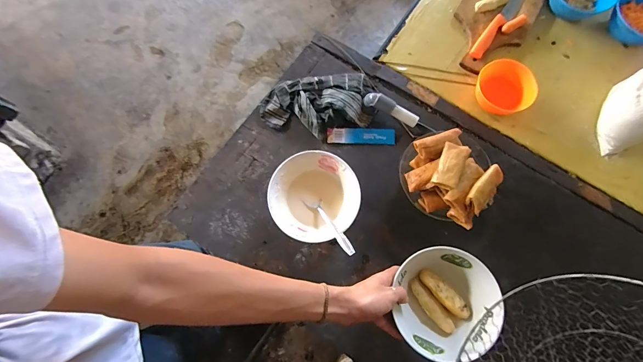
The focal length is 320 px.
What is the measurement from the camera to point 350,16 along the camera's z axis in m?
1.86

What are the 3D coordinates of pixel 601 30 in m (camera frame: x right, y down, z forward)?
(0.688, -0.371, 0.792)

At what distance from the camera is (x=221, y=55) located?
1720mm

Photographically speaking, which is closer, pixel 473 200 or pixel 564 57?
pixel 473 200

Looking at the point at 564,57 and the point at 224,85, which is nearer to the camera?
the point at 564,57

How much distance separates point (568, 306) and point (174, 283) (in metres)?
0.47

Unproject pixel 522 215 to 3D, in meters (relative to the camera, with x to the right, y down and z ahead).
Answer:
(0.380, 0.066, 0.608)

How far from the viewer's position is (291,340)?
1324 mm

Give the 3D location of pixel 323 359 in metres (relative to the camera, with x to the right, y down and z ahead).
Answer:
(0.010, 0.718, 1.293)

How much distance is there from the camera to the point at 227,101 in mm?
1595

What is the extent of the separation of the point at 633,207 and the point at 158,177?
1655 mm

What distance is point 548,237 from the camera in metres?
0.59

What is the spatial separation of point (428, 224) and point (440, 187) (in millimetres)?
102

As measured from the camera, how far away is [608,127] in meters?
0.67

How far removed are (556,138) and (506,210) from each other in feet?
0.75

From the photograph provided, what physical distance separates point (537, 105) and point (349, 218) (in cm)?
50.3

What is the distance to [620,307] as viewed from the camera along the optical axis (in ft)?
1.22

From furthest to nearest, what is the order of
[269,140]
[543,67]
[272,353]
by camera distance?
1. [272,353]
2. [543,67]
3. [269,140]

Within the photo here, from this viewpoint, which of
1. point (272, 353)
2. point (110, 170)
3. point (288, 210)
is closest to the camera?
point (288, 210)

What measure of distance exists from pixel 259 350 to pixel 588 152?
1.27m

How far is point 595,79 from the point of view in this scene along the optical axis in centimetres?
74.5

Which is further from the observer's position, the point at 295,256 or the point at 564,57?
the point at 564,57

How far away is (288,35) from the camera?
178.0 centimetres
